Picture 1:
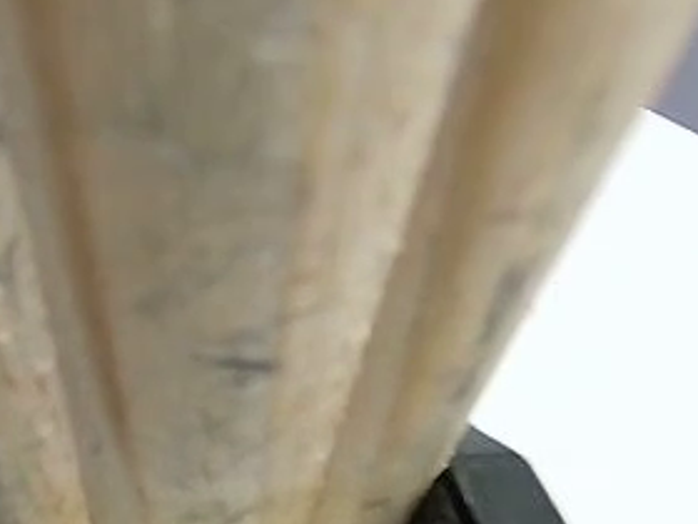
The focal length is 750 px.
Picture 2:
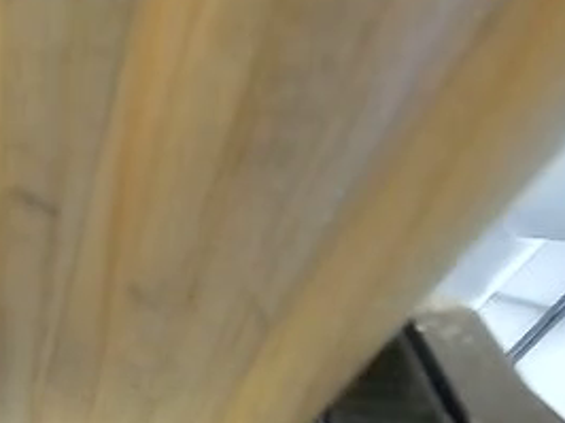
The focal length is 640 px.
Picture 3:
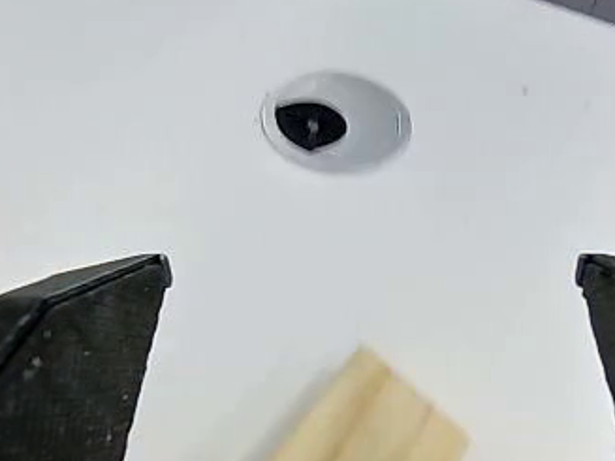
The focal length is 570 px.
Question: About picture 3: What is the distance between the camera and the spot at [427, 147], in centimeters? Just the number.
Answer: 24

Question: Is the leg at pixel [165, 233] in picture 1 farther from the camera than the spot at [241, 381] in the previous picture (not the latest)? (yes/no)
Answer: No

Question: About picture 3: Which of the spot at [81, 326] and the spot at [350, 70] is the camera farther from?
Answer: spot at [350, 70]

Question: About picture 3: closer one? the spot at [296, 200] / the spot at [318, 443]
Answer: spot at [318, 443]

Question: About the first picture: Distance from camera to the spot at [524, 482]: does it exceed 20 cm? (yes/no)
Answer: No

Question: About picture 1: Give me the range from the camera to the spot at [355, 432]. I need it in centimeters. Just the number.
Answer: 6

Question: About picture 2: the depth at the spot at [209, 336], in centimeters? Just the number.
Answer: 6

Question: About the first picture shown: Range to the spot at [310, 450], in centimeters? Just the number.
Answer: 6

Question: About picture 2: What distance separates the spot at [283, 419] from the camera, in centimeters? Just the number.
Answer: 8

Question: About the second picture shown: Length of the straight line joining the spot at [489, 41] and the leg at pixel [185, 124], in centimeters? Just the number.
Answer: 2

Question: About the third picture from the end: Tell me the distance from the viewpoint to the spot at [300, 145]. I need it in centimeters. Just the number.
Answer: 5

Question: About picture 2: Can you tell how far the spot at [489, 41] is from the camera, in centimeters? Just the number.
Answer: 5

